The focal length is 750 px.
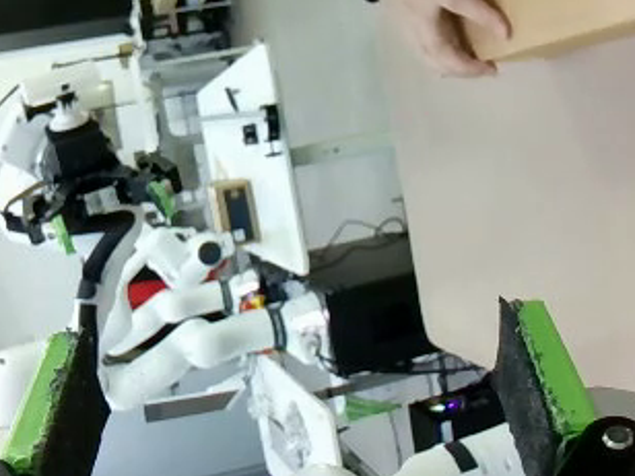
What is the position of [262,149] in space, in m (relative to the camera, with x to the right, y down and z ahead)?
(-0.151, -0.245, 2.066)

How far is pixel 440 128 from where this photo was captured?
2.874 feet

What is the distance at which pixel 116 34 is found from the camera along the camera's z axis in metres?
5.11

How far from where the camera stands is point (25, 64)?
4.98 meters

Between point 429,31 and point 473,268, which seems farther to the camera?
point 473,268

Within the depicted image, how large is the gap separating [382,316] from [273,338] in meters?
0.32

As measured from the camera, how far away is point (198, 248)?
81.99 inches

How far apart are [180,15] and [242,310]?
287.4 cm

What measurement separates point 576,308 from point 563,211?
0.299ft

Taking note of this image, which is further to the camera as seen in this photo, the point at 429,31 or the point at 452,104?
the point at 452,104

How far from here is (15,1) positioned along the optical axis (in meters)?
4.86

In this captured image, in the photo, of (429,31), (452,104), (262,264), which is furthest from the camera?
(262,264)

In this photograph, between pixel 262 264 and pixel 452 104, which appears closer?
pixel 452 104

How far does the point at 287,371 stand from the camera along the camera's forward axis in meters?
2.39

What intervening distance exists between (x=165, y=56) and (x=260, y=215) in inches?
106.06

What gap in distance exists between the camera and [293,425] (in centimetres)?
233.0

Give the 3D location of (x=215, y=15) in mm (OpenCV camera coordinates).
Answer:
(-643, -1406, 4563)

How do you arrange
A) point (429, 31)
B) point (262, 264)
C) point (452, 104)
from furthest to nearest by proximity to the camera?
point (262, 264) > point (452, 104) > point (429, 31)

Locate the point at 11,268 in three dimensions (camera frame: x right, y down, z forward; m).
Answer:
(-2.231, 0.260, 5.172)

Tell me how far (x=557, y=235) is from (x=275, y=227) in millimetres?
1512

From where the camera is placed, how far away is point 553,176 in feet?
2.20

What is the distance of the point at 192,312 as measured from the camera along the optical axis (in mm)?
2199

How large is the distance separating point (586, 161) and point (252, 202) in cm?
169.9
